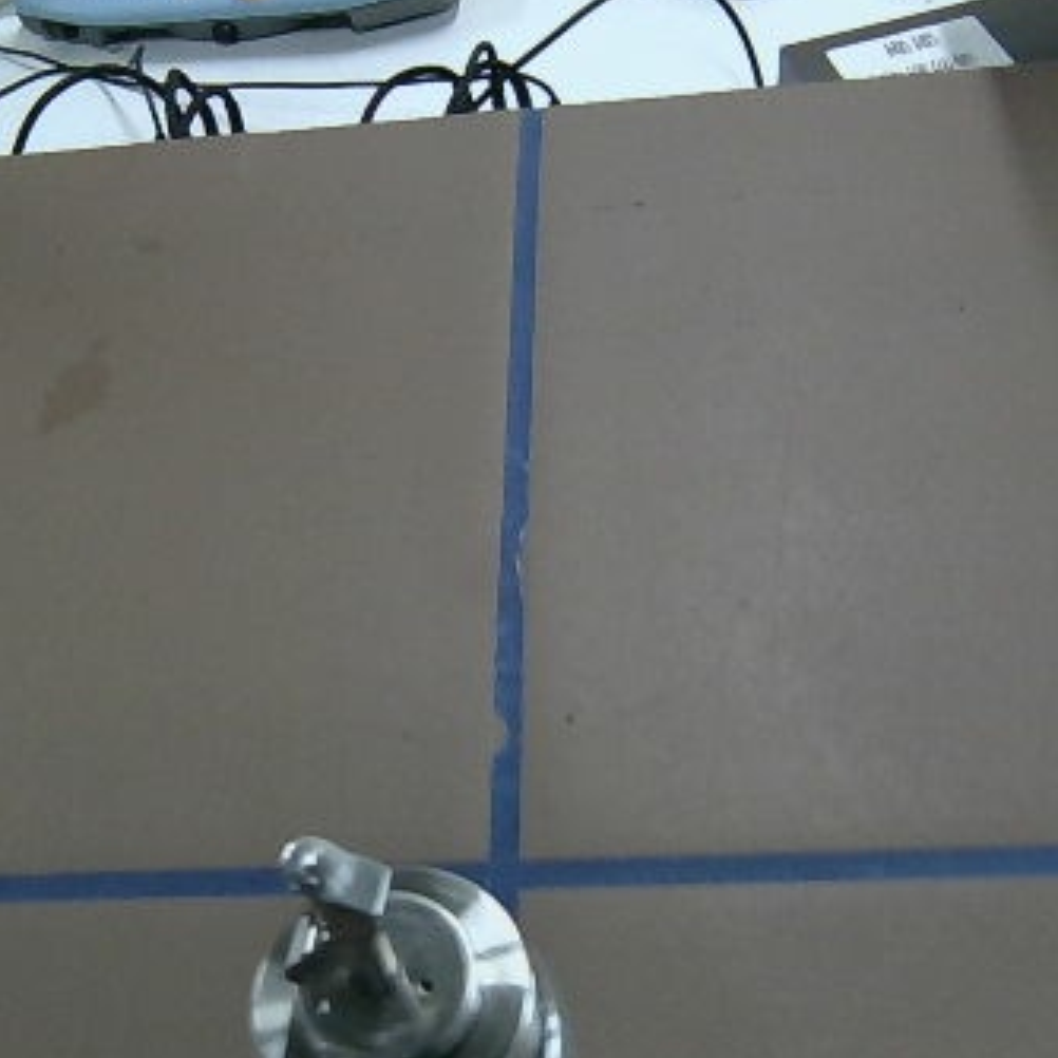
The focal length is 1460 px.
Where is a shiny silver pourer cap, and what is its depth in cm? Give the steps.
Location: (400, 1002)
Edges: (258, 985), (540, 1044)
Span in pixels = √((540 − 258)² + (1044 − 985)²) = 288 px
Physical span ≈ 5.3 cm
Distance = focal length × physical span ÷ span in pixels = 1460 × 5.3 ÷ 288 = 26.9 cm
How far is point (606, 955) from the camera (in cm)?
43.6
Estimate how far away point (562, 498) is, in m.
0.54
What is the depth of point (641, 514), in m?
0.54
